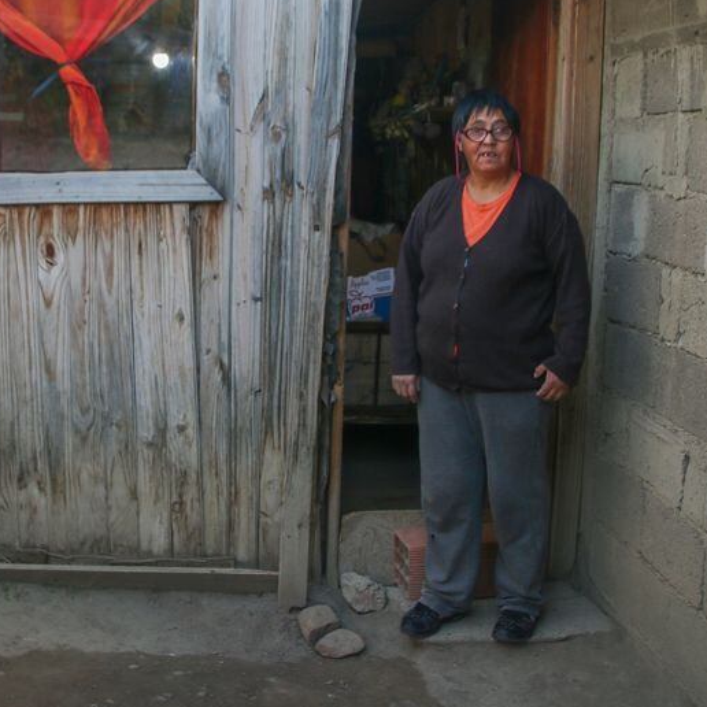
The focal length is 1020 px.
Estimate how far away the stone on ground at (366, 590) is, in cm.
433.2
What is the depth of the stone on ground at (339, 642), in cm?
397.3
